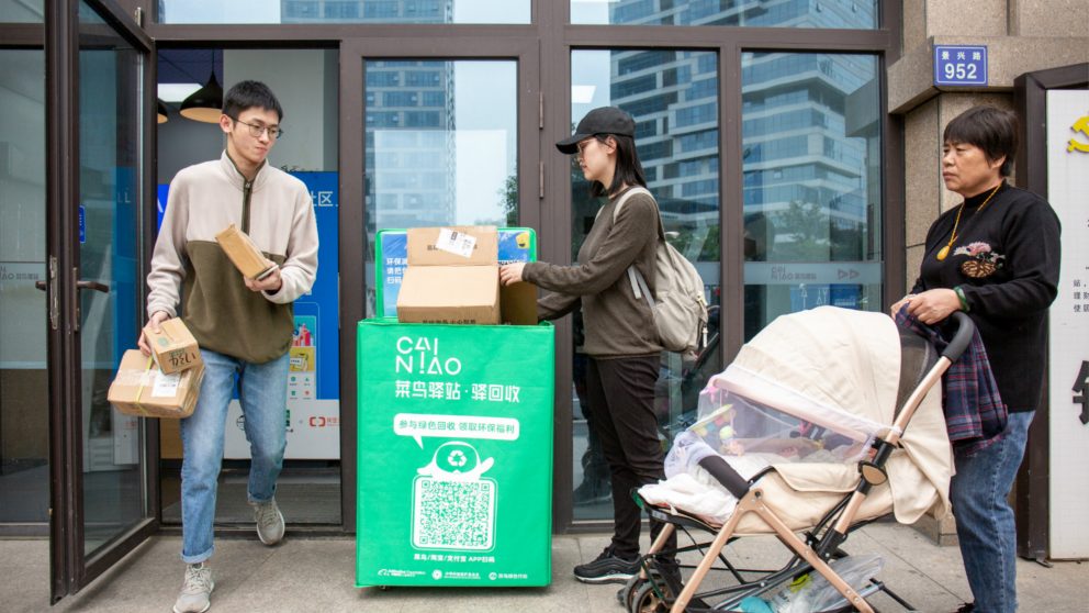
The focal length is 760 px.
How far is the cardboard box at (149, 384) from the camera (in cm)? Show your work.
Edge pixels: (111, 381), (197, 399)
Actual span: about 32.3 cm
Apparent span = sqrt((197 - 111)^2 + (399 - 381)^2) = 88 px
Distance from the camera = focal length * actual span / apparent span = 760 * 32.3 / 88 = 279.0 cm
